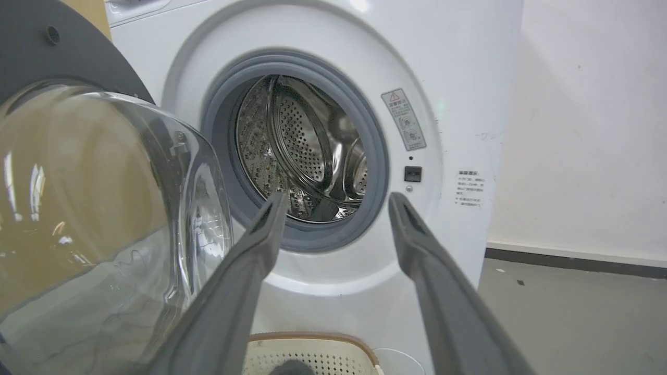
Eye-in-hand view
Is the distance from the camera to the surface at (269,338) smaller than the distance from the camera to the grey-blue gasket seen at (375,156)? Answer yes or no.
No.

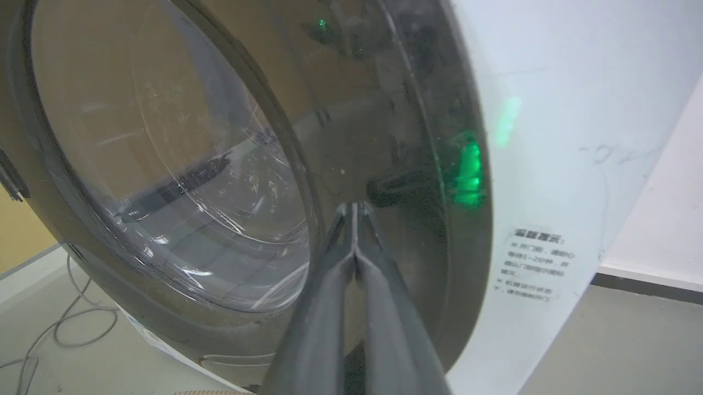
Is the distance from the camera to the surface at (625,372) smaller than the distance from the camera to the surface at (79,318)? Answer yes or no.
Yes.

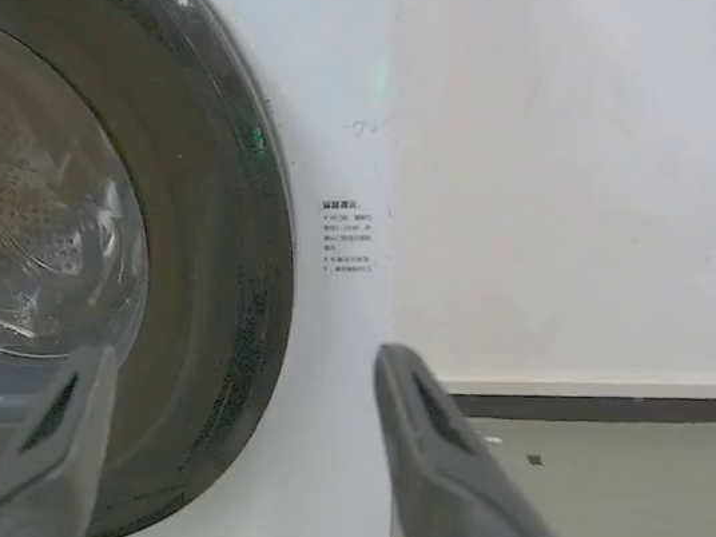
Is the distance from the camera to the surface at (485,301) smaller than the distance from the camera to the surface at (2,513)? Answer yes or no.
No.

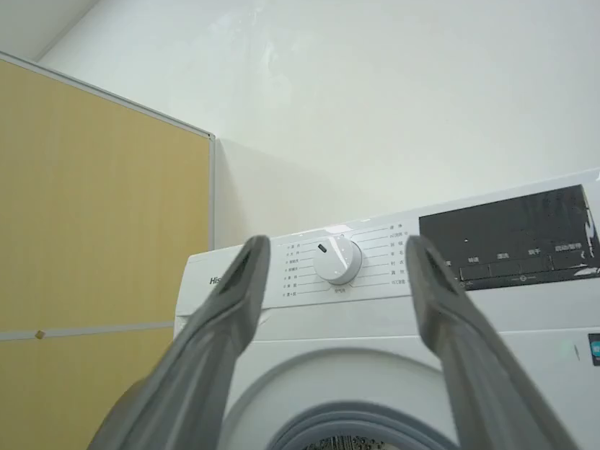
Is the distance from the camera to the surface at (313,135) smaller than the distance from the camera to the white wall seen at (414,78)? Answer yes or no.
No.

